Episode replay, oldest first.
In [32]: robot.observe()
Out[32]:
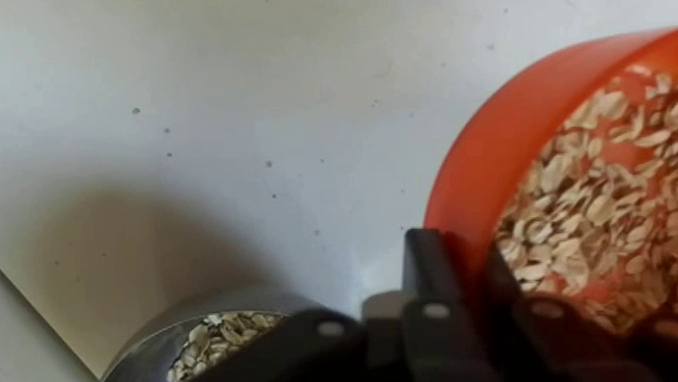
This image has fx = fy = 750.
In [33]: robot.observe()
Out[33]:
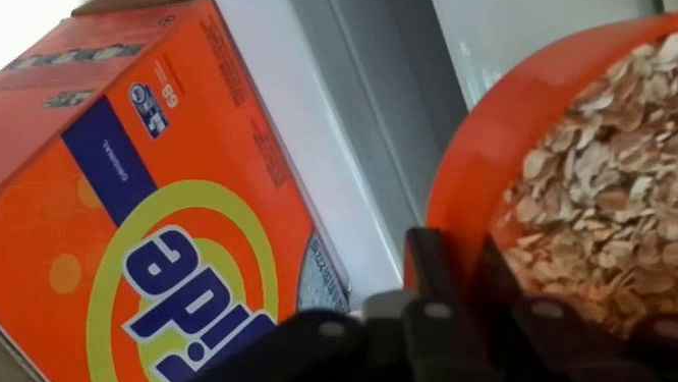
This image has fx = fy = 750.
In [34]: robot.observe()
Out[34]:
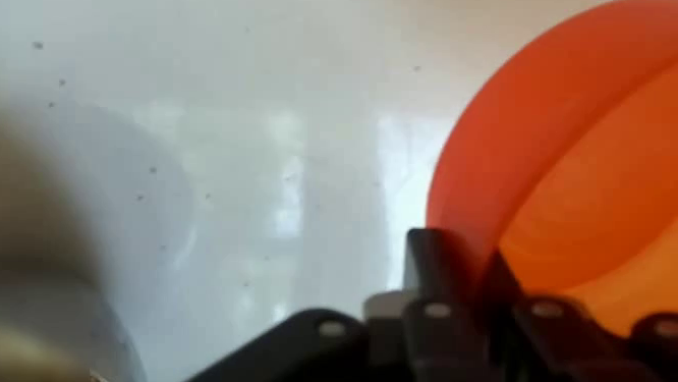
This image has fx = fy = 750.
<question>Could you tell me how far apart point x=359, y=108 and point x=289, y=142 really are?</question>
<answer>Best guess: 28 millimeters.</answer>
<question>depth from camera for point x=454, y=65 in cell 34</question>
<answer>I'd say 243 millimeters.</answer>
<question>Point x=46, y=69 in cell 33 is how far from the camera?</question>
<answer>Around 348 millimeters.</answer>
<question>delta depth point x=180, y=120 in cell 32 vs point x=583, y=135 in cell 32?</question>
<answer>I'd say 102 millimeters.</answer>
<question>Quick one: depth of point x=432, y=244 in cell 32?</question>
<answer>The camera is 157 millimeters from point x=432, y=244 in cell 32.</answer>
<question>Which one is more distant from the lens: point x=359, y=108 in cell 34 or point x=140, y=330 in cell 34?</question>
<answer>Point x=140, y=330 in cell 34.</answer>
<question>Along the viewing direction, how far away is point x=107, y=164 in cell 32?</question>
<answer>Estimated at 299 millimeters.</answer>
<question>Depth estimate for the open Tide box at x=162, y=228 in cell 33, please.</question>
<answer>The depth is 336 millimeters.</answer>
